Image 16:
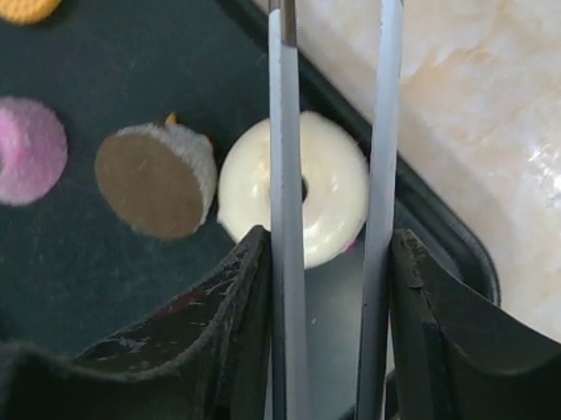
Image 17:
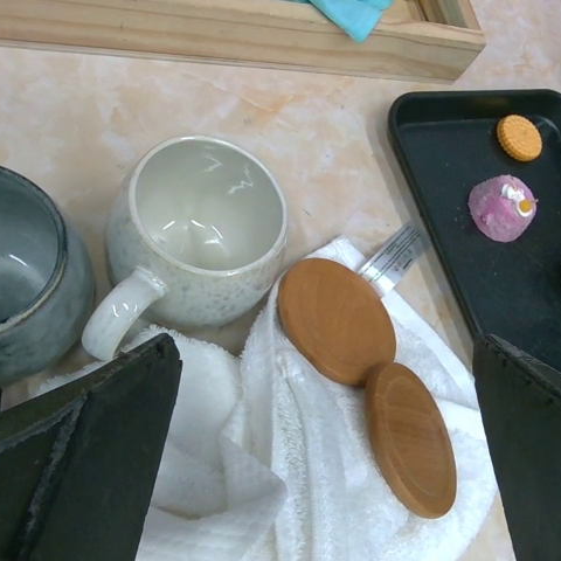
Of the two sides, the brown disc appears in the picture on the right.
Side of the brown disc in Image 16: left.
